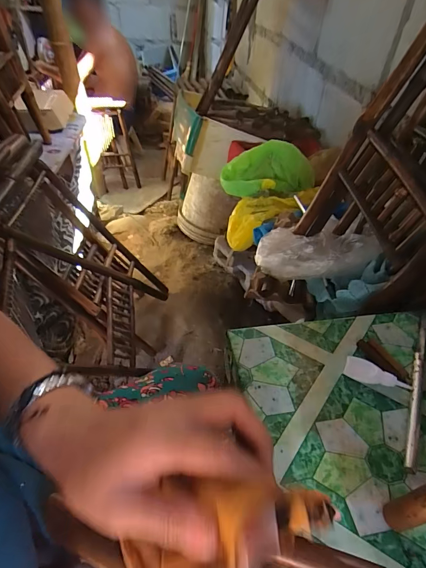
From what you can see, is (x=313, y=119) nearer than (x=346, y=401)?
No

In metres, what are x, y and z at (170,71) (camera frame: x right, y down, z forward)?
(-0.301, -1.496, 2.469)

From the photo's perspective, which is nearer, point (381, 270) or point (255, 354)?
point (255, 354)

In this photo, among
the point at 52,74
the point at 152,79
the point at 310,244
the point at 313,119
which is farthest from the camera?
the point at 152,79

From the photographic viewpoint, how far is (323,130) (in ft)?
3.47

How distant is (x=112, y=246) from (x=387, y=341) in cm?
77.1

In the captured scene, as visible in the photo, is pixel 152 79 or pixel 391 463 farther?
pixel 152 79

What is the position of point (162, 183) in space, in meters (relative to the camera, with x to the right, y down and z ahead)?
(-0.310, -0.612, 2.097)

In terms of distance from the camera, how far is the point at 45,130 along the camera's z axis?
3.957 ft

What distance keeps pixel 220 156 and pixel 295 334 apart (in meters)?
0.86

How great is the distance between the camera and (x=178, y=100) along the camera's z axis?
1.36 metres

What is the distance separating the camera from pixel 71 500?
0.19 meters

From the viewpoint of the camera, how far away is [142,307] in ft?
3.63

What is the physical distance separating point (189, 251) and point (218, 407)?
1.23 m

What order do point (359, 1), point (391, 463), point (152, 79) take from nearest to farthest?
point (391, 463)
point (359, 1)
point (152, 79)

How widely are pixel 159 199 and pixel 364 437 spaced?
1.78 m

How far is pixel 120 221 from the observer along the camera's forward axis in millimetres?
1678

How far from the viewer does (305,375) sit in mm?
408

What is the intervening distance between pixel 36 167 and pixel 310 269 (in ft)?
2.29

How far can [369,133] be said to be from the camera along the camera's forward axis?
0.57 meters

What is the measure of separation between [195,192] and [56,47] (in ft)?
2.67

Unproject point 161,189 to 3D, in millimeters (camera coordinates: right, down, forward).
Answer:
(-304, -549, 2002)

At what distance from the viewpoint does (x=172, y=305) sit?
1.14 metres
